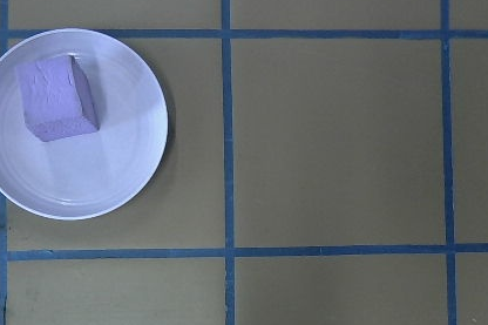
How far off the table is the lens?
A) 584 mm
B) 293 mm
A
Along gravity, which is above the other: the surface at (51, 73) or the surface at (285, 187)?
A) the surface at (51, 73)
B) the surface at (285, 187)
A
